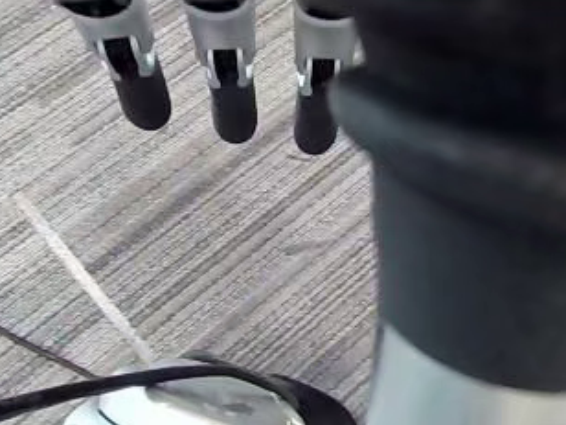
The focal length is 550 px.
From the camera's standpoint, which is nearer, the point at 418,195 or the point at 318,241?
the point at 418,195

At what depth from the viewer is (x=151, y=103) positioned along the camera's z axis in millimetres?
182

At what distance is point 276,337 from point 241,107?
0.37m

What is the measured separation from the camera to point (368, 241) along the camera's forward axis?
56.9 cm

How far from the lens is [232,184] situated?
0.58 metres

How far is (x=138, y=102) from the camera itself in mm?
180

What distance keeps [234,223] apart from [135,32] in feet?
1.38

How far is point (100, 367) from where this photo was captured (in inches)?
20.42

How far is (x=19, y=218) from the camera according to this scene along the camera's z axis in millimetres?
553

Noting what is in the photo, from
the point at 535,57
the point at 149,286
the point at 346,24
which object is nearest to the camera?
the point at 535,57

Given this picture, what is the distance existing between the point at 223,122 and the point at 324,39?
2.71 inches

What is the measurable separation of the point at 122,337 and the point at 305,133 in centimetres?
40.4

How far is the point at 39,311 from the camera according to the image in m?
0.53

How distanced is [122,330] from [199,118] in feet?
0.76

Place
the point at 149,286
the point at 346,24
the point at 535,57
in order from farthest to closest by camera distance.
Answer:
the point at 149,286
the point at 346,24
the point at 535,57

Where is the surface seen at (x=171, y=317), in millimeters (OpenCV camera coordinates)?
(-110, 103, 535)

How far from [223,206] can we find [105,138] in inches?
5.55

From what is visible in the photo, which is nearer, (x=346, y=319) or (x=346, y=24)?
(x=346, y=24)

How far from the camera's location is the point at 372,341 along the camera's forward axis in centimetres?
54.0

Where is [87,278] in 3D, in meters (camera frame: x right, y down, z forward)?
(-0.193, 0.065, 0.541)

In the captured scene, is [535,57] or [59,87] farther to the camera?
[59,87]

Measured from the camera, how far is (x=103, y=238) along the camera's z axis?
552mm

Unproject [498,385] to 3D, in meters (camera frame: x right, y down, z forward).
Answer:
(0.023, 0.019, 0.059)
